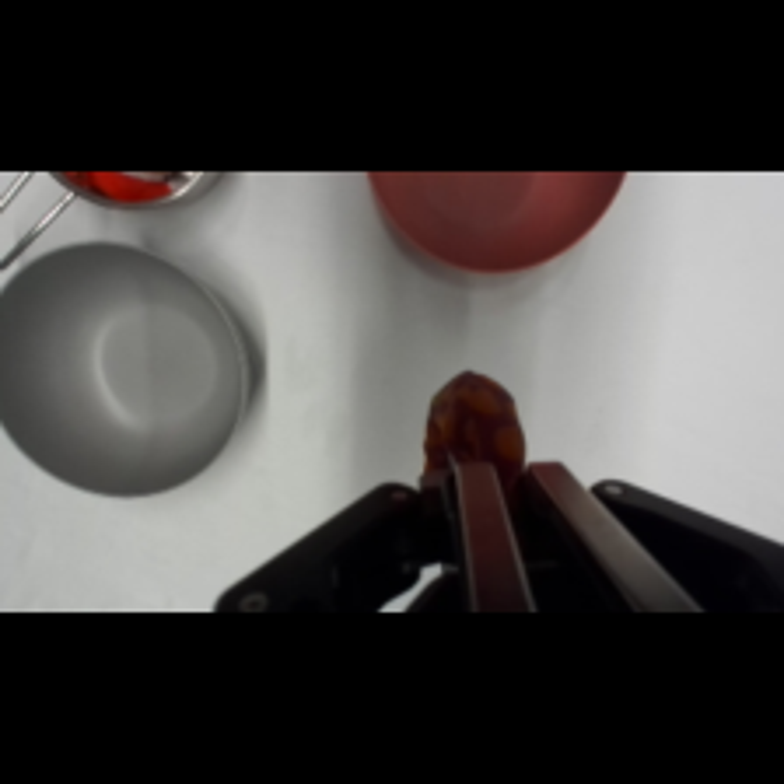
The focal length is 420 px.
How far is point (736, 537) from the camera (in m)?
0.09
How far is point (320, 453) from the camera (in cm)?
36.5
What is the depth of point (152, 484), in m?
0.31
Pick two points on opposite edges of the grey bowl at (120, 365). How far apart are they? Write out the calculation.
Physical span ~ 17.5 cm
Opposite edges: (126, 246), (126, 495)
Span in the image = 495 - 246 = 249 px
